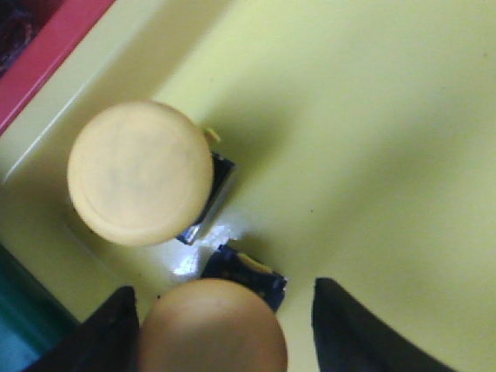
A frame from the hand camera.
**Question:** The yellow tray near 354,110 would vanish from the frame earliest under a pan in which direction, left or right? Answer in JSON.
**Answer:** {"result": "left"}

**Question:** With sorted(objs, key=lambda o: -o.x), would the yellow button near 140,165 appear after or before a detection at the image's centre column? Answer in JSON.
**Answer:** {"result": "after"}

